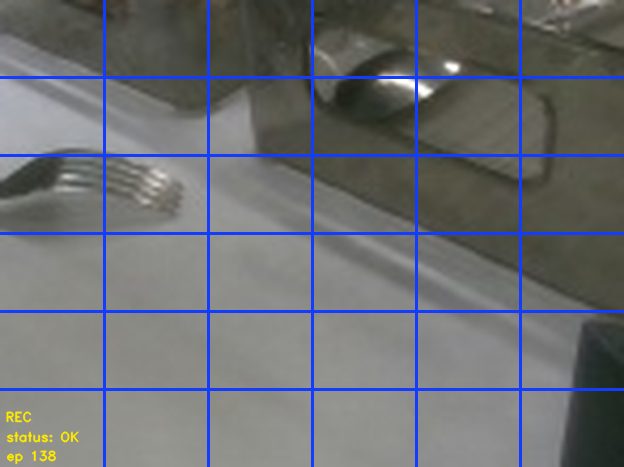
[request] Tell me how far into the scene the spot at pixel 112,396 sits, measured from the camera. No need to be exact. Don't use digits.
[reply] ten inches
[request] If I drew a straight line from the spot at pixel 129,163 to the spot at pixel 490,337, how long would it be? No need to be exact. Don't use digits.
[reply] five inches
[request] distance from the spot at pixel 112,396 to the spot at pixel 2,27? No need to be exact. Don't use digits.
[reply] ten inches
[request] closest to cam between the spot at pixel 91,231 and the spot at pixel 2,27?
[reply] the spot at pixel 91,231
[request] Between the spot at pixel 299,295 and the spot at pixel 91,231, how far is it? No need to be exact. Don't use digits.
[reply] three inches
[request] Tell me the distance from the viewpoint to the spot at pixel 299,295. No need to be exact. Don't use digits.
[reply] eleven inches
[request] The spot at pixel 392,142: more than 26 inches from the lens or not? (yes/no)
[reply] no
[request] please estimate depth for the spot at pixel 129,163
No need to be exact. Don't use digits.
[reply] twelve inches
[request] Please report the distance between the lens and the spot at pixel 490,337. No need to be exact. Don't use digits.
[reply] ten inches
